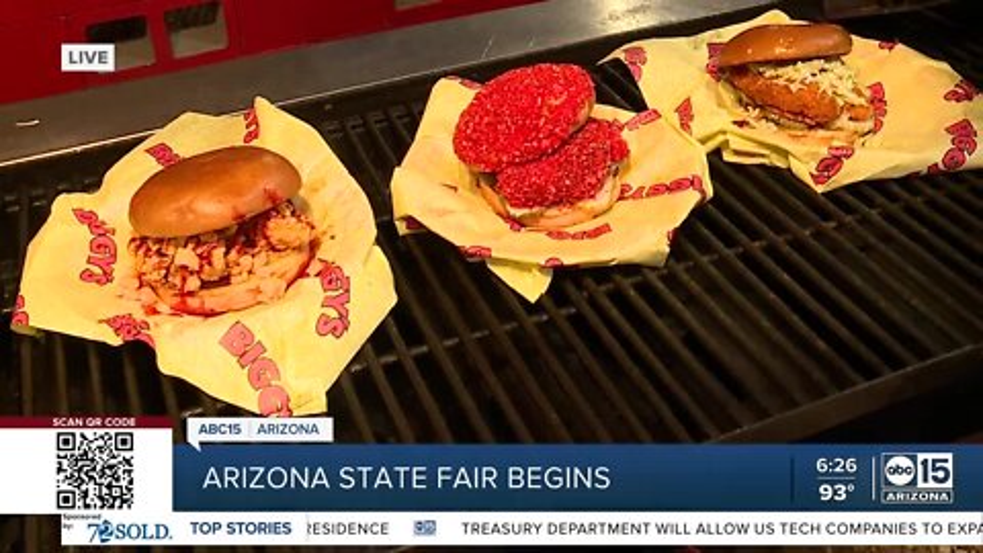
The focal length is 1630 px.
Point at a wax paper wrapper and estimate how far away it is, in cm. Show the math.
Location: (232, 341)
Edges: (27, 254), (392, 291)
Size in the image = sqrt((392 - 27)**2 + (291 - 254)**2) = 367 px
True size ~ 23.8 cm
Depth = focal length * true size / size in the image = 1630 * 23.8 / 367 = 105.7 cm
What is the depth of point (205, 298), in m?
1.053
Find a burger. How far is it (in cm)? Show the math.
Location: (220, 232)
Edges: (136, 269), (300, 189)
Size in the image = sqrt((300 - 136)**2 + (269 - 189)**2) = 182 px
True size ~ 11.8 cm
Depth = focal length * true size / size in the image = 1630 * 11.8 / 182 = 105.7 cm
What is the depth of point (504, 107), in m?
1.130
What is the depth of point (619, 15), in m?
1.295
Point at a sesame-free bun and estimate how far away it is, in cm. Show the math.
Location: (211, 191)
Edges: (130, 216), (295, 168)
Size in the image = sqrt((295 - 130)**2 + (216 - 168)**2) = 172 px
True size ~ 11.1 cm
Depth = focal length * true size / size in the image = 1630 * 11.1 / 172 = 105.2 cm
